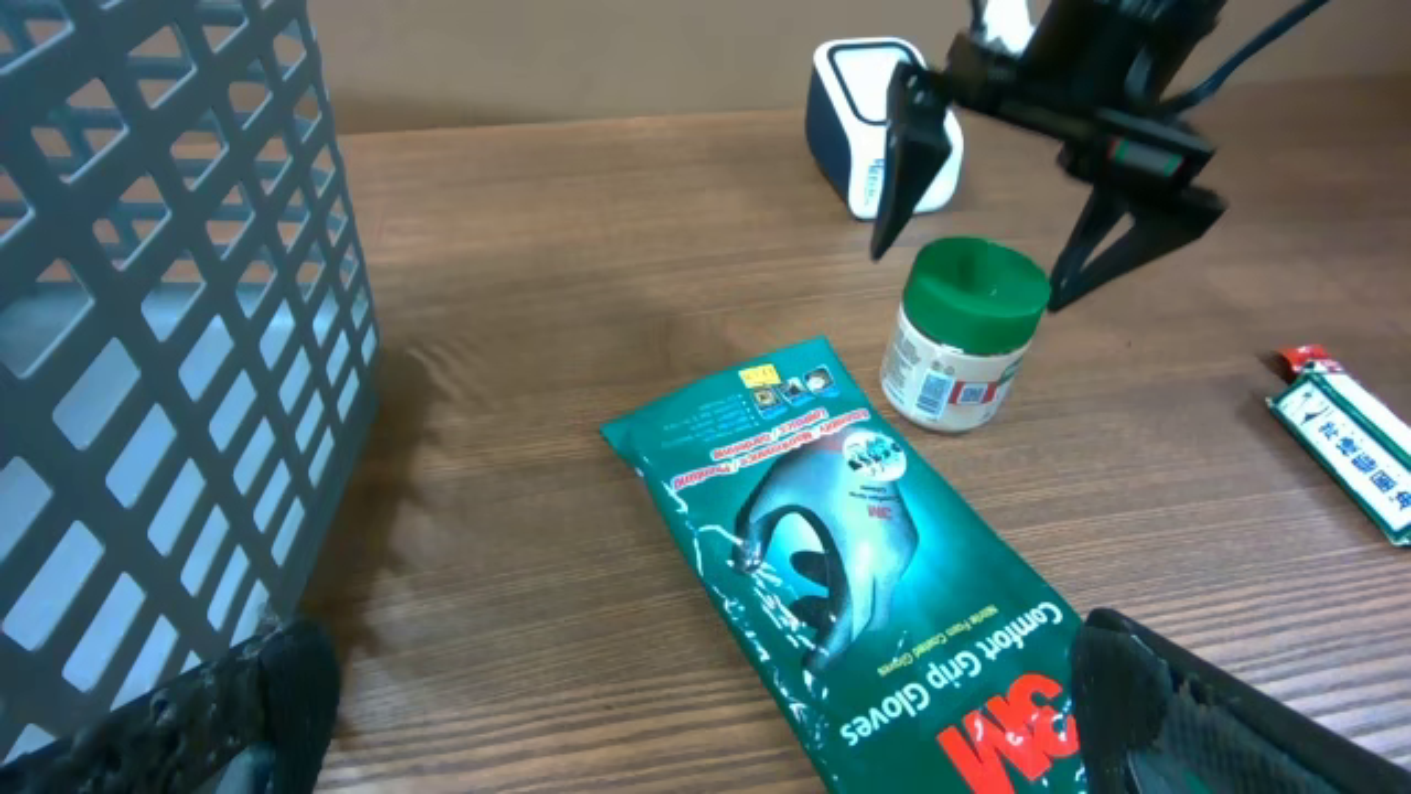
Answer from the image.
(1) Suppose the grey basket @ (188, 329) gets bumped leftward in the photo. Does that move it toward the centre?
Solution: no
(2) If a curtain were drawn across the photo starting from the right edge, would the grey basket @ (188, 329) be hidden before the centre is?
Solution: no
